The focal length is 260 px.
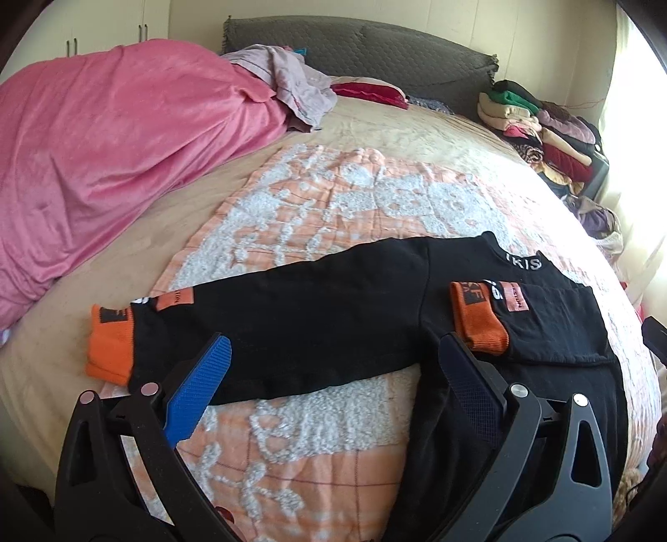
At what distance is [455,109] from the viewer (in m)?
1.535

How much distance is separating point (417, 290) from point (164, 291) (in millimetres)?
278

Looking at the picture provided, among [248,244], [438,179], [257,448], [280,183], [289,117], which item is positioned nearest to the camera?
[257,448]

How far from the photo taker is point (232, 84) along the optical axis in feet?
1.256

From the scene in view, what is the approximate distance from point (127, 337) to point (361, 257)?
257mm

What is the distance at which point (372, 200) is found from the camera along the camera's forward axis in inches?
16.33

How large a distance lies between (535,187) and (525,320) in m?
0.750

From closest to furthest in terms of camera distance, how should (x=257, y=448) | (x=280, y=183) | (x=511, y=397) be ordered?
1. (x=511, y=397)
2. (x=257, y=448)
3. (x=280, y=183)

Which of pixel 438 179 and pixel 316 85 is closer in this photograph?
pixel 438 179

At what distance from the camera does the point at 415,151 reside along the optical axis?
0.659 metres

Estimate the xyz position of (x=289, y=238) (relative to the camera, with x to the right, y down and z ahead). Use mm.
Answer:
(-53, -33, 311)

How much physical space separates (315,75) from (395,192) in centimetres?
123.6

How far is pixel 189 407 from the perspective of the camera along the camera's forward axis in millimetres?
67

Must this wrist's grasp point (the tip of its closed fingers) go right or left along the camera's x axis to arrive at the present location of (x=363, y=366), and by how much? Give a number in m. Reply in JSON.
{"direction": "right", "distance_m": 0.026}

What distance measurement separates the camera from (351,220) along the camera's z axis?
1.200 ft

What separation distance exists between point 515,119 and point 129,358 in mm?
1982

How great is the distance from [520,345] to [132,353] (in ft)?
1.284

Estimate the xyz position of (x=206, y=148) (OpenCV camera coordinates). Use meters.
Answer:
(-0.233, -0.218, 0.401)

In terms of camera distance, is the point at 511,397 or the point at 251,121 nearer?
the point at 511,397

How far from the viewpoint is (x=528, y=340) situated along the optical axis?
0.228 metres

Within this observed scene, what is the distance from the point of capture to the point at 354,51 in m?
1.387

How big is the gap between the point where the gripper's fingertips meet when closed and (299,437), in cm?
10.0

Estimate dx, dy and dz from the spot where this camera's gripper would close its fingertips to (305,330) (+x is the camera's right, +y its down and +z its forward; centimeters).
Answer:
(-2.4, 2.2, 9.0)

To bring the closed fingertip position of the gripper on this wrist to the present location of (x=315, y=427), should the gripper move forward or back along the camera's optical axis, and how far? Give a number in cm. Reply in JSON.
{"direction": "forward", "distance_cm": 3.7}

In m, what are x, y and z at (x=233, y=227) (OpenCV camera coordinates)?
(-0.133, -0.052, 0.322)

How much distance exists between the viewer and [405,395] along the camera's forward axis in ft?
0.643

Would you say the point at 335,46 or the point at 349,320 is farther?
the point at 335,46
